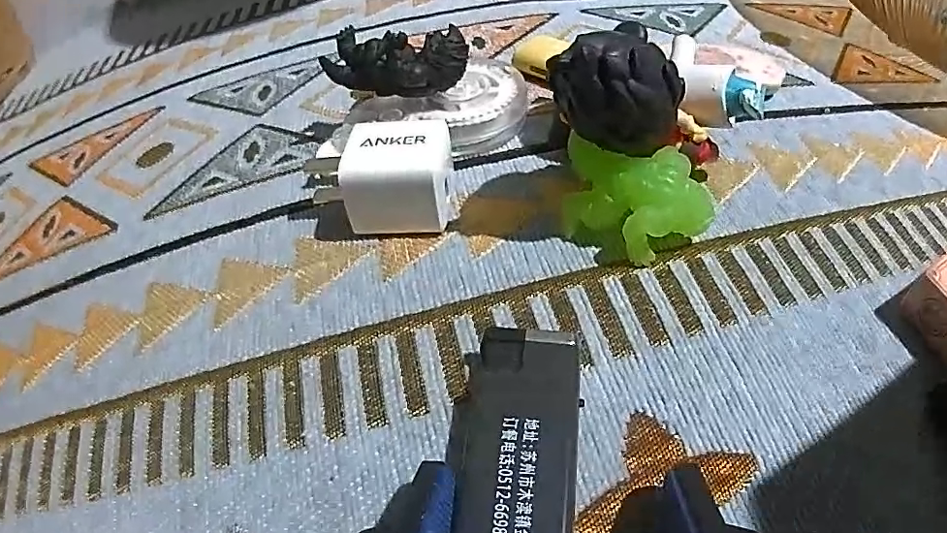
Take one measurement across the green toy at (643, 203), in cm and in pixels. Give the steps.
True size ≈ 3.9 cm
Edge pixels: (576, 193), (713, 214)
Size in the image = √((713 − 576)² + (214 − 193)²) = 139 px
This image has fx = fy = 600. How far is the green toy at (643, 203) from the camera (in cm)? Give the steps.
Distance from the camera = focal length × true size ÷ size in the image = 600 × 3.9 ÷ 139 = 16.8 cm
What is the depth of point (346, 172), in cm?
15.3
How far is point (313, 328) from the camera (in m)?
0.15
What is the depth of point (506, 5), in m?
0.27
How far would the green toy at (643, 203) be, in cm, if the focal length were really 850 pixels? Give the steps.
Distance from the camera = focal length × true size ÷ size in the image = 850 × 3.9 ÷ 139 = 23.8 cm
